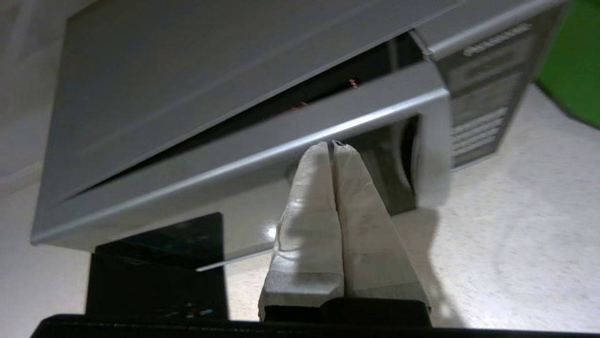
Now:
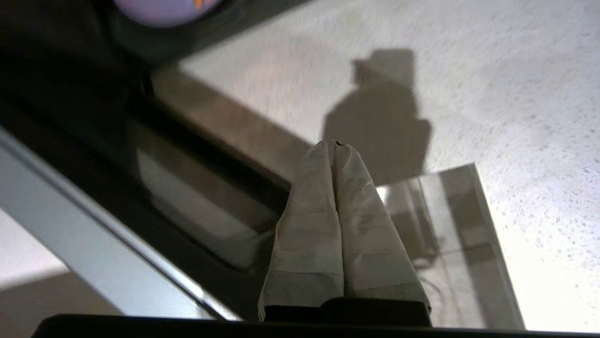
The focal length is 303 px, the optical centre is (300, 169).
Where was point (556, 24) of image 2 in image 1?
[579, 212]
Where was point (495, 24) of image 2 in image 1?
[523, 209]
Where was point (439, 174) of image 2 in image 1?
out of view
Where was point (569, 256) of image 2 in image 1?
out of view
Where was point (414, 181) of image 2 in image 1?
out of view
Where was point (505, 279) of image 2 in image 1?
out of view
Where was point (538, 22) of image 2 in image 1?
[562, 210]
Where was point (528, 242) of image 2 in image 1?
out of view
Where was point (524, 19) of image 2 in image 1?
[548, 206]
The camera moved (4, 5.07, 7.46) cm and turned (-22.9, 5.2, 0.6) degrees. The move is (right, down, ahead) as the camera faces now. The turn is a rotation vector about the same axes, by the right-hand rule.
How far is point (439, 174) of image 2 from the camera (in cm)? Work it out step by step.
Match in image 1: out of view, so can't triangulate
Depth ≈ 35.3 cm
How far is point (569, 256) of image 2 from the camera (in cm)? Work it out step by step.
Match in image 1: out of view, so can't triangulate
Depth ≈ 32.4 cm
